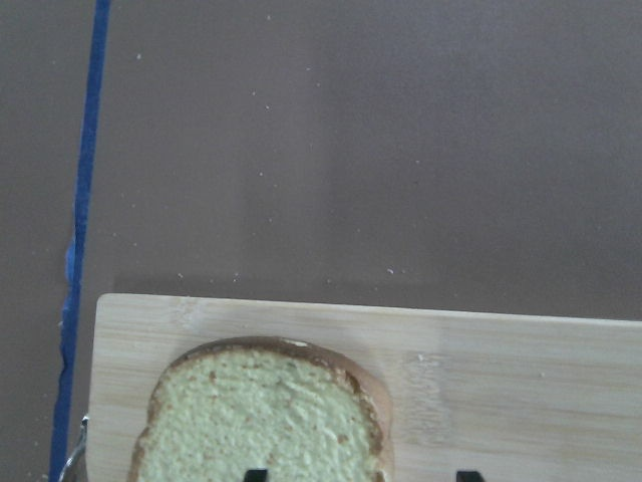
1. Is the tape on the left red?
No, the tape on the left is blue.
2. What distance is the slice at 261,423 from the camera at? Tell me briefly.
The depth is 7.5in.
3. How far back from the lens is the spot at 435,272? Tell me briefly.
The spot at 435,272 sits about 8.5in away.
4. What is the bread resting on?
The bread is resting on a light wooden board.
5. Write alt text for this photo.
A slice of bread on a light wooden board, on a dark surface with a strip of blue tape at the left.
